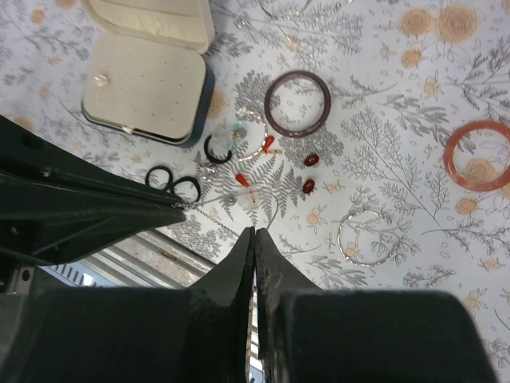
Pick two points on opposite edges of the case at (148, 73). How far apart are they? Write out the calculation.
Physical span ≈ 15.9 cm
Edge pixels: (88, 73), (213, 73)
Apparent span = 213 - 88 = 125 px
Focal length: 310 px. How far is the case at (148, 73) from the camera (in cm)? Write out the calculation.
Distance from the camera = focal length * physical span / apparent span = 310 * 15.9 / 125 = 39.4 cm
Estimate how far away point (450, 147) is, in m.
0.34
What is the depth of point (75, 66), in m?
0.43
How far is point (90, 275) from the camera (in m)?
0.44
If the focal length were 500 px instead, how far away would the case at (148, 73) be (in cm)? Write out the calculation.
Distance from the camera = focal length * physical span / apparent span = 500 * 15.9 / 125 = 63.6 cm
